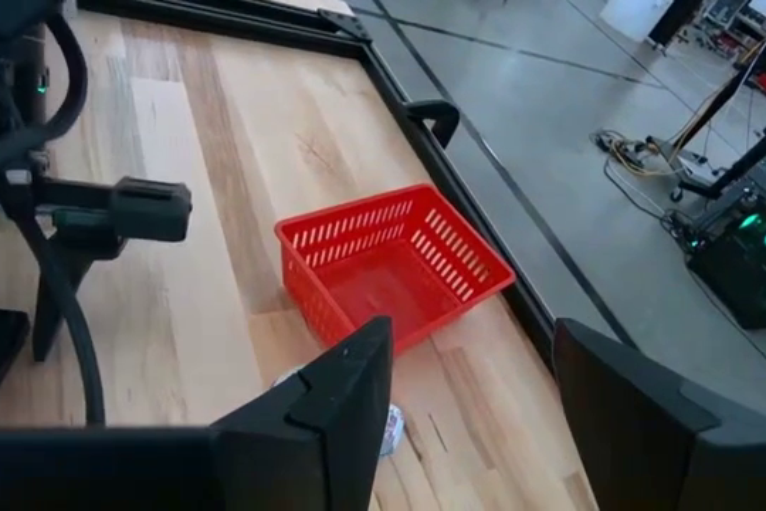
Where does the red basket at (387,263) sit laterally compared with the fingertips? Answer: left by 4.7 cm
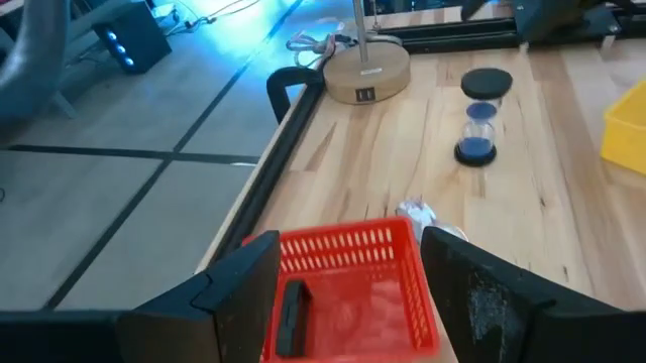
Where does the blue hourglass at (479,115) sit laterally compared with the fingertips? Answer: right by 14.9 cm
